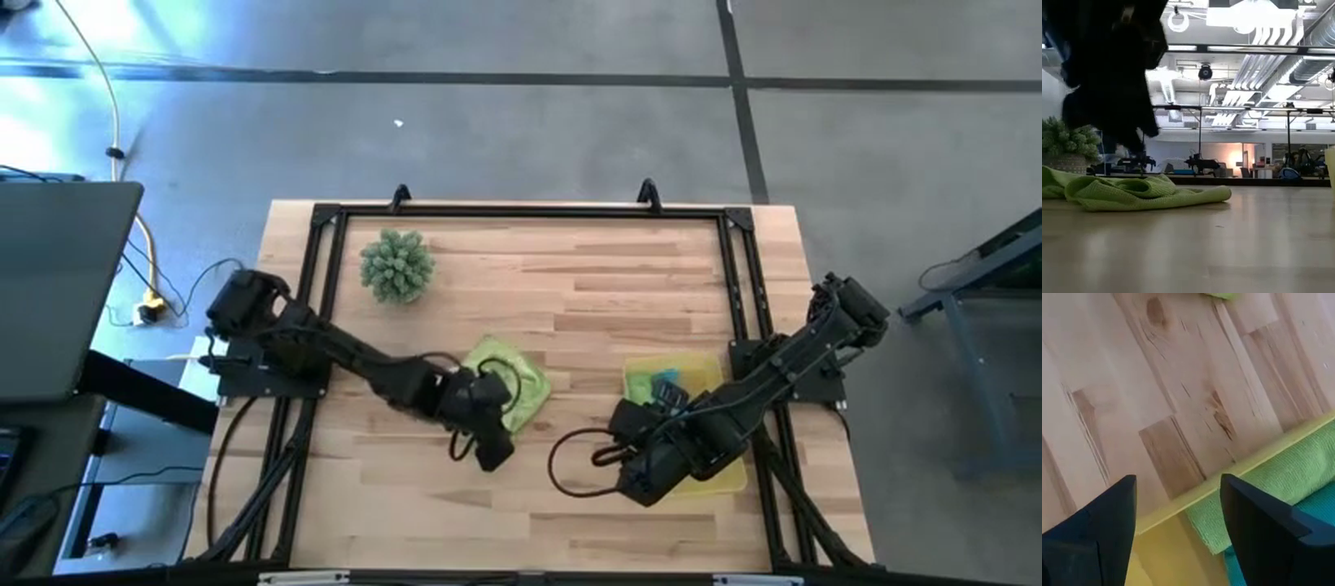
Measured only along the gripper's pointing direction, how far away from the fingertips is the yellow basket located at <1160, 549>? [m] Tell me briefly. Approximately 0.110 metres.
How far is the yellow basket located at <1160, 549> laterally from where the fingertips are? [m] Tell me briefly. Something like 0.003 metres to the left.
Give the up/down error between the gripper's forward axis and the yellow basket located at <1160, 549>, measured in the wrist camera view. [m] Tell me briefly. Just 0.137 metres down.
